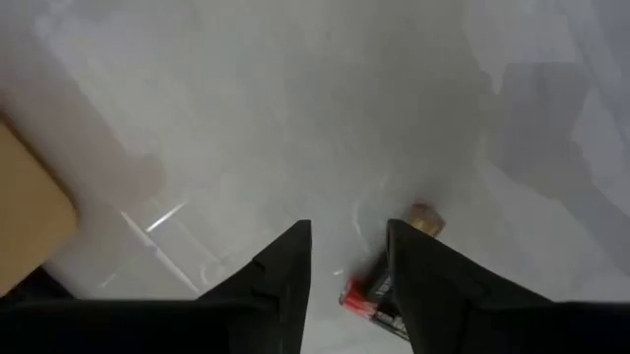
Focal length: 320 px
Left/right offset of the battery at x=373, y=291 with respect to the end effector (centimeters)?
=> 1.4 to the right
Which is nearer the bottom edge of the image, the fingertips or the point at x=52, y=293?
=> the point at x=52, y=293
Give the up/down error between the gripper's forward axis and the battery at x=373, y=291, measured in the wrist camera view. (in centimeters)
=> 3.7 down
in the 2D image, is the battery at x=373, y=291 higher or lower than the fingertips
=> lower
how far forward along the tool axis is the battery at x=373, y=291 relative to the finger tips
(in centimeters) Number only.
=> 1.7
